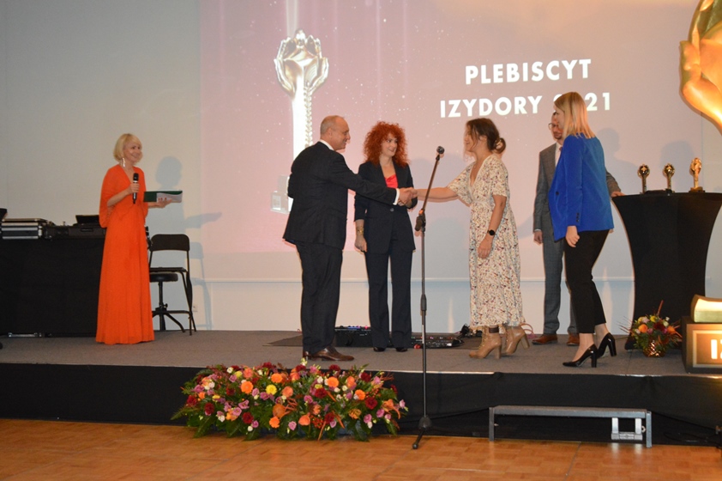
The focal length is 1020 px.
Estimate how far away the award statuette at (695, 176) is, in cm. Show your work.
Edges: (695, 157), (696, 192)
Physical span ≈ 25.9 cm
Apparent span = √((696 − 695)² + (192 − 157)²) = 35 px
Depth = focal length × physical span ÷ apparent span = 1020 × 25.9 ÷ 35 = 754.8 cm
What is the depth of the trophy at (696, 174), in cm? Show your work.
Edges: (695, 157), (696, 192)
Physical span ≈ 25.9 cm
Apparent span = √((696 − 695)² + (192 − 157)²) = 35 px
Depth = focal length × physical span ÷ apparent span = 1020 × 25.9 ÷ 35 = 754.8 cm
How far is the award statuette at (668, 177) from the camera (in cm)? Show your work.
Edges: (669, 163), (666, 191)
Physical span ≈ 21.9 cm
Apparent span = √((669 − 666)² + (191 − 163)²) = 28 px
Depth = focal length × physical span ÷ apparent span = 1020 × 21.9 ÷ 28 = 797.8 cm
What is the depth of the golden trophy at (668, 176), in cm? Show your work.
Edges: (669, 163), (666, 191)
Physical span ≈ 21.9 cm
Apparent span = √((669 − 666)² + (191 − 163)²) = 28 px
Depth = focal length × physical span ÷ apparent span = 1020 × 21.9 ÷ 28 = 797.8 cm
